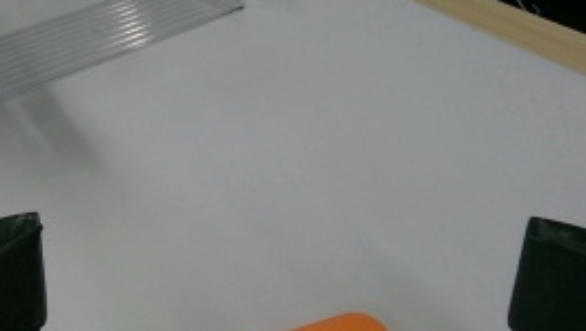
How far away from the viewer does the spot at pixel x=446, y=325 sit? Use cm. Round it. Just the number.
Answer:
22
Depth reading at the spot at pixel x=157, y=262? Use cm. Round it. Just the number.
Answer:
24
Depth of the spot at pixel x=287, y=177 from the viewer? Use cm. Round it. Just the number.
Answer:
29
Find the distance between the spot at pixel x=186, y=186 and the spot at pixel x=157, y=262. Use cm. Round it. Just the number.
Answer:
5
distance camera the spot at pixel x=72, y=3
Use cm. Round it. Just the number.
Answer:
42
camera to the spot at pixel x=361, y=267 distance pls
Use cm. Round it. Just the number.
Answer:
25
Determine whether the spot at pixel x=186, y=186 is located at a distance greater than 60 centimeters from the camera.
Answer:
No
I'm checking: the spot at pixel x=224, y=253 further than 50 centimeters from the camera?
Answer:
No
